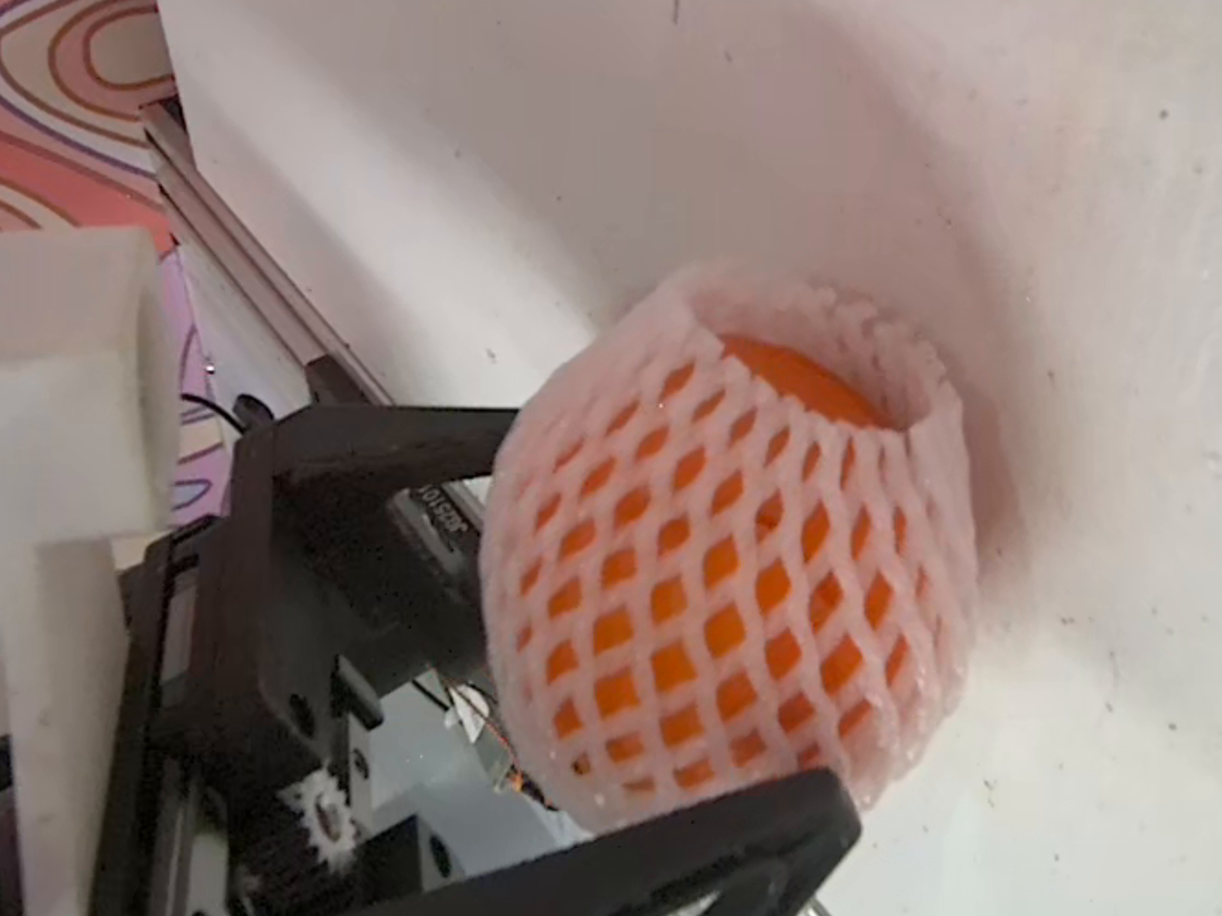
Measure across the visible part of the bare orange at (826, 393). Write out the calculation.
Physical size: about 3.1 cm
Edges: (726, 337), (889, 429)
Size in pixels = sqrt((889 - 726)^2 + (429 - 337)^2) = 187 px
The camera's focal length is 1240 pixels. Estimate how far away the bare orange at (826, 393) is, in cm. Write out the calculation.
Distance = focal length * physical size / size in pixels = 1240 * 3.1 / 187 = 20.6 cm
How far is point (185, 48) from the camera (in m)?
0.534
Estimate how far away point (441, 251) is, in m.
0.384
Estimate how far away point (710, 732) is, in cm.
19.1
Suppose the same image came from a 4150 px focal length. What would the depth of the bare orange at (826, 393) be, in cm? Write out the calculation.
Distance = focal length * physical size / size in pixels = 4150 * 3.1 / 187 = 68.8 cm
